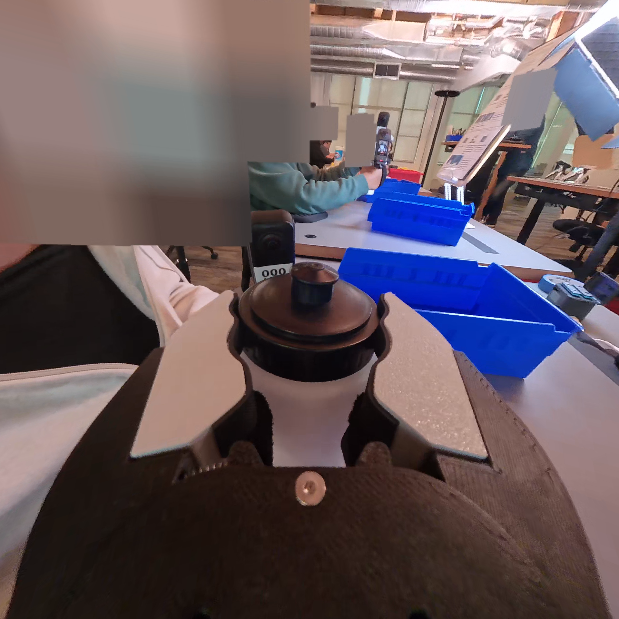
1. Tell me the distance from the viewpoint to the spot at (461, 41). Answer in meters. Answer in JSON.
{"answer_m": 4.616}
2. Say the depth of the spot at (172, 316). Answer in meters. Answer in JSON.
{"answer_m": 0.252}
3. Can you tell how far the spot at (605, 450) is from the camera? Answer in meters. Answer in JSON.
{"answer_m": 0.291}
